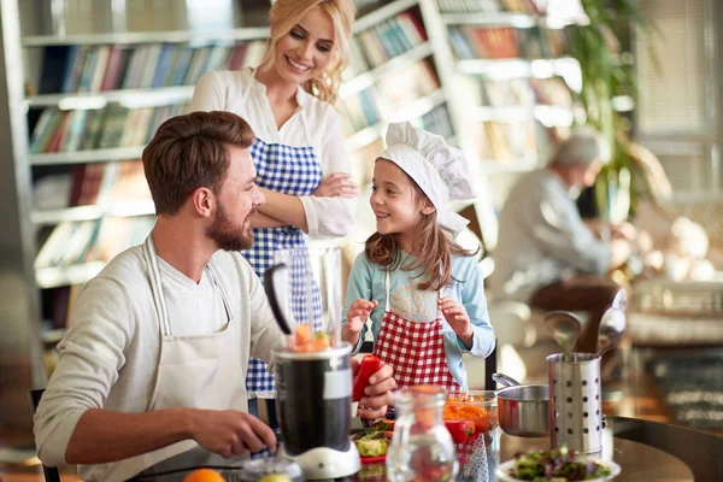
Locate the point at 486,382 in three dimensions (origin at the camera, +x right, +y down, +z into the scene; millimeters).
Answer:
(293, 333, 2432)

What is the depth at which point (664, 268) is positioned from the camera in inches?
244

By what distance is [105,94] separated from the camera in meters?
5.30

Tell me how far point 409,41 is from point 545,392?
440 centimetres

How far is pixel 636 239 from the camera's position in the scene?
639 centimetres

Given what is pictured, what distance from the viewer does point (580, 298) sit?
5.41m

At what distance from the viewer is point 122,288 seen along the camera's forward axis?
1.83 meters

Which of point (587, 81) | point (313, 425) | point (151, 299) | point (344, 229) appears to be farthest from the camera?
point (587, 81)

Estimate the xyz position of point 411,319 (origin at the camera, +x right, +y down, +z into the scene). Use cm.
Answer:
(11, 18, 231)

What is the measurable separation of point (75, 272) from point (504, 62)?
2975 mm

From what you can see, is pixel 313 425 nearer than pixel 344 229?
Yes

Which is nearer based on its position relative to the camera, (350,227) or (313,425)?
(313,425)

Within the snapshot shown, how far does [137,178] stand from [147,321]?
12.1 ft

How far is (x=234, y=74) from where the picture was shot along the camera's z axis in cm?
275

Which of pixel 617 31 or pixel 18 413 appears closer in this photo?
pixel 18 413

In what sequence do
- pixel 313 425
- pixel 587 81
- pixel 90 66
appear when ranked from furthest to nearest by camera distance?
pixel 587 81, pixel 90 66, pixel 313 425

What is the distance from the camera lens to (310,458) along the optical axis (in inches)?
61.2

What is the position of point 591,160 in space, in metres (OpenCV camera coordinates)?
(1.24, -0.43, 5.59)

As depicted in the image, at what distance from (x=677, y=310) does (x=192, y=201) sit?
4262 mm

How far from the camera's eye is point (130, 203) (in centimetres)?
542

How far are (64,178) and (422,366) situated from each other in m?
3.48

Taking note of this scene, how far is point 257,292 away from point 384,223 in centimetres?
36

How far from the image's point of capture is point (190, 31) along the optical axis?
5398 millimetres
